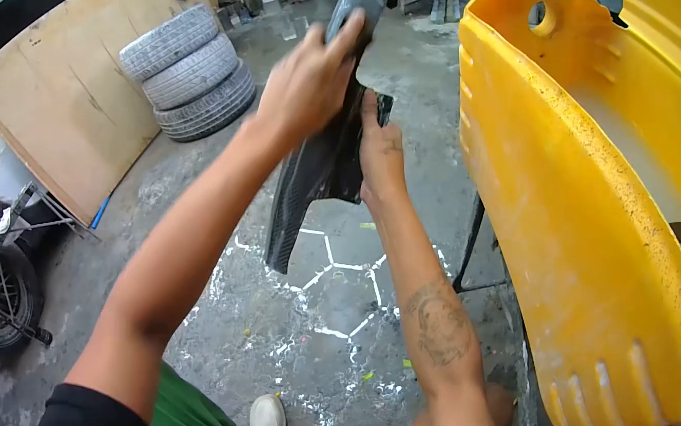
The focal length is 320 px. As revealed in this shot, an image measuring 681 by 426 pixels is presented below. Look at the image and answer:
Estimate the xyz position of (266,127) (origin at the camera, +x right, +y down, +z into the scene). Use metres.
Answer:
(-0.071, -0.083, 0.290)

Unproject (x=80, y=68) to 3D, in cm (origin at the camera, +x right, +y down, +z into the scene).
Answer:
(-159.3, -90.9, 129.6)

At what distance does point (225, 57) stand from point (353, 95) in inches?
61.63

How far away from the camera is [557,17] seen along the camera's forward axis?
250mm

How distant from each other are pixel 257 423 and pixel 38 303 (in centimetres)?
155.7

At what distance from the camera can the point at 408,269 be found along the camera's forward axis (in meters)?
0.328

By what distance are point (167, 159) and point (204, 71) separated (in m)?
0.662

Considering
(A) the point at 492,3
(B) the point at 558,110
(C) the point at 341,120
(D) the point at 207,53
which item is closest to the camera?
(B) the point at 558,110

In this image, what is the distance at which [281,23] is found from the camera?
11.453ft

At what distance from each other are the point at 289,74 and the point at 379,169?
138 millimetres

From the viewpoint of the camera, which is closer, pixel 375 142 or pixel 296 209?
pixel 375 142

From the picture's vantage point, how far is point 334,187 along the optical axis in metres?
0.397

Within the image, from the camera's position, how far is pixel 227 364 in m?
0.875

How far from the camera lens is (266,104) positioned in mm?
301

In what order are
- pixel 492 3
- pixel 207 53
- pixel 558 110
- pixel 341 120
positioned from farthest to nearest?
pixel 207 53
pixel 341 120
pixel 492 3
pixel 558 110

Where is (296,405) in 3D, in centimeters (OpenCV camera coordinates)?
(-11.2, 54.2, 76.2)

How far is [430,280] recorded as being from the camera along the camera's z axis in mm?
322

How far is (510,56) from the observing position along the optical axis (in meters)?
0.189

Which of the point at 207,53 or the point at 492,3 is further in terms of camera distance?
the point at 207,53

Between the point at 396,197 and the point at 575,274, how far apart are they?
0.209m

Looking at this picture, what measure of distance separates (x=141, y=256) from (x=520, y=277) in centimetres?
33.8

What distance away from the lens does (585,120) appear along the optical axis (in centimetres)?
13.4

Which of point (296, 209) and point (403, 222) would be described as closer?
point (403, 222)
